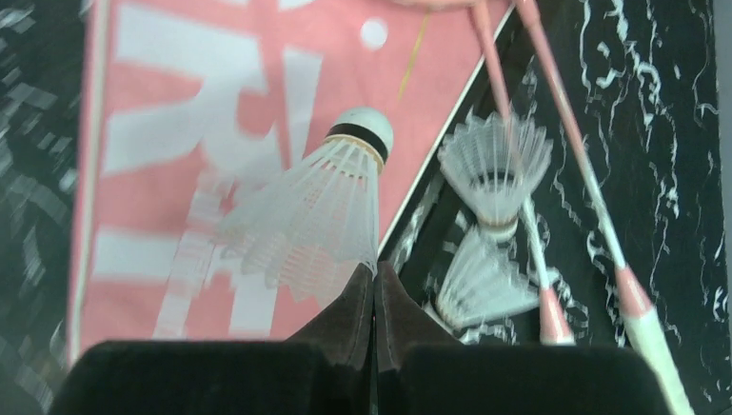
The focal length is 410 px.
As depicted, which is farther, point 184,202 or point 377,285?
point 184,202

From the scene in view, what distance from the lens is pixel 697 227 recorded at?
33.9 centimetres

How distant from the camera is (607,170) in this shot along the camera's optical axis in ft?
1.003

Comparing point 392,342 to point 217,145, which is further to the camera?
point 217,145

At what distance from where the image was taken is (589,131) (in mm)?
294

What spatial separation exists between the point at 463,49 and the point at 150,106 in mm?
178

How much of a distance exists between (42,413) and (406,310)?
11.06 inches

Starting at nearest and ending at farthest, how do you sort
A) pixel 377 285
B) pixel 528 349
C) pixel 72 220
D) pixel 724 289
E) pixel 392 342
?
pixel 528 349, pixel 392 342, pixel 377 285, pixel 72 220, pixel 724 289

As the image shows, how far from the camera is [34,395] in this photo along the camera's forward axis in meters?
0.250

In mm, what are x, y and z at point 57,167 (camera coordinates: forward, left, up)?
(226, 166, 21)

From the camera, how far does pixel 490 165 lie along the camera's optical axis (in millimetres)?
269

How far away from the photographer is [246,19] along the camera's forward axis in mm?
220

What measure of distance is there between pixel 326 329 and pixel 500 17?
23.1cm

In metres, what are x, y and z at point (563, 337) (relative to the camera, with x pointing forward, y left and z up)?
(0.301, -0.149, -0.098)

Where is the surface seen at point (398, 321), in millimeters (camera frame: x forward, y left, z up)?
(89, -7, -25)

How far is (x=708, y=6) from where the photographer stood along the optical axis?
11.54 inches

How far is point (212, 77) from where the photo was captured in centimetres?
22.2

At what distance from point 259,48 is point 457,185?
13.8cm

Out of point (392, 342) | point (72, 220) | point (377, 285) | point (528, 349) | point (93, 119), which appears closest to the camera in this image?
point (528, 349)

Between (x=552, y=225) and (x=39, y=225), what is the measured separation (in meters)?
0.330

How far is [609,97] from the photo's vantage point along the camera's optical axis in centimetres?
29.2

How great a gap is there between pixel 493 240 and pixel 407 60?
12.9cm

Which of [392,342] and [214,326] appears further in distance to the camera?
[214,326]
